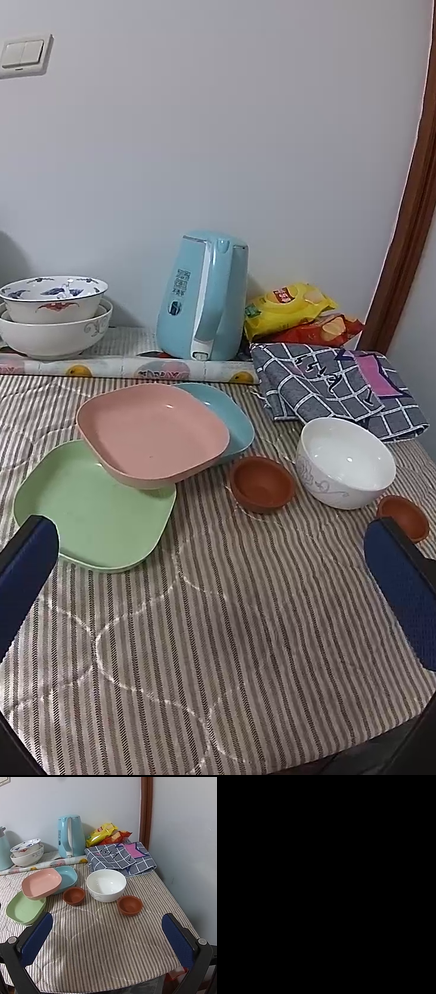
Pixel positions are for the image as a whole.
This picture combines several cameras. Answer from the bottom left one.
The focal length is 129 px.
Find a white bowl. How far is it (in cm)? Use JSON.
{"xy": [106, 884], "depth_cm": 43.3}
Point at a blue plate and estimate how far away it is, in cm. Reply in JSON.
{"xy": [68, 878], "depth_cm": 48.9}
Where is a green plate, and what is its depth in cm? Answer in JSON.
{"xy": [25, 910], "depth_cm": 35.7}
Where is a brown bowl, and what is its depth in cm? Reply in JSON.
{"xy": [74, 896], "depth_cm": 40.8}
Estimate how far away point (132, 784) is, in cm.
58.8
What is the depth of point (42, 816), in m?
0.590
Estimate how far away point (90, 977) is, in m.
0.218
